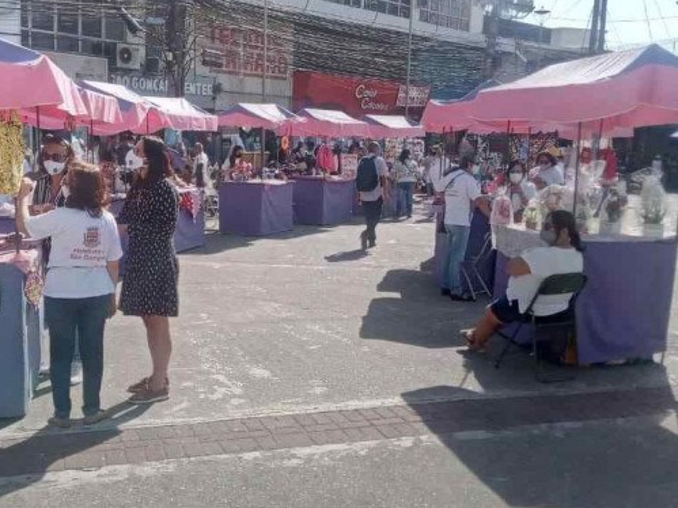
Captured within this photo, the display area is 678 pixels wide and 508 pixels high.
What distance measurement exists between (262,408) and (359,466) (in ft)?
3.61

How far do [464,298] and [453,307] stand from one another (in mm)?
431

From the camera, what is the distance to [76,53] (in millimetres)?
23671

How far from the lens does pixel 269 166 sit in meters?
23.7

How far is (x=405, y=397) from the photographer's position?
19.4 ft

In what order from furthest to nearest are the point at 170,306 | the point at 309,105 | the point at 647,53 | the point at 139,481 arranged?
the point at 309,105
the point at 647,53
the point at 170,306
the point at 139,481

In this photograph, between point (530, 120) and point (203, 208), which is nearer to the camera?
point (530, 120)

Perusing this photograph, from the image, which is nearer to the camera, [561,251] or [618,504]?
[618,504]

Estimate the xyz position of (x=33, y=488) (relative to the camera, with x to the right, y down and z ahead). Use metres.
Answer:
(-1.59, 1.22, 4.13)

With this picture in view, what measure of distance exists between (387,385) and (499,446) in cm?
125

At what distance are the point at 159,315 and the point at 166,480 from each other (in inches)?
52.4

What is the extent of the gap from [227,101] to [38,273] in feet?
82.0

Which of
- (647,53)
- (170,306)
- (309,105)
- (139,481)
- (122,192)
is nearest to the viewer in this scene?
(139,481)

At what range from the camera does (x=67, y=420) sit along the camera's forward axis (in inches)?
195

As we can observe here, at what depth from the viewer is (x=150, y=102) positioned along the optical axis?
13.3 meters

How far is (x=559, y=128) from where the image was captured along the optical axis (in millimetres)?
11676

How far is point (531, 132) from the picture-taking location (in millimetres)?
13364

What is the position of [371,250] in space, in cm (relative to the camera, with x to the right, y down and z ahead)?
(52, -6, 1330)

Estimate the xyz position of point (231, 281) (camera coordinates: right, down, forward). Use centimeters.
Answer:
(-134, 35, 1008)

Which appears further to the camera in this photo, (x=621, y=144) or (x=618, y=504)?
(x=621, y=144)

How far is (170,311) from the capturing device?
17.6 feet

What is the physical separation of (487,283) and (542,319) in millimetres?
3138

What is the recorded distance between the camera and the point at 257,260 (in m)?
11.9
